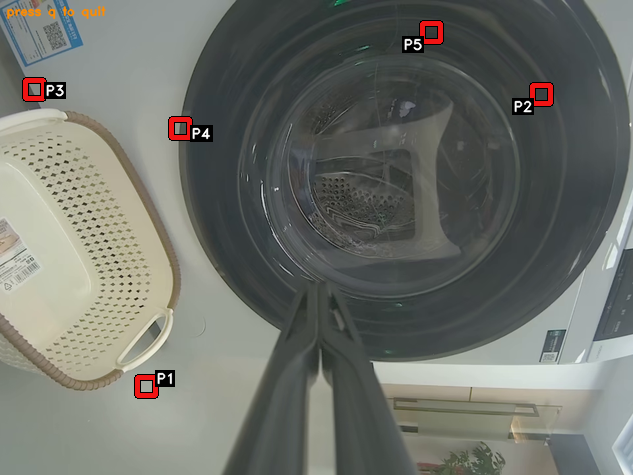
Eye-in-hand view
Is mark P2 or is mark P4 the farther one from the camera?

Mark P4

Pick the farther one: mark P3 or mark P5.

Mark P3

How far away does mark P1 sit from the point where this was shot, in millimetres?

606mm

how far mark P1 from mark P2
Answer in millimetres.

745mm

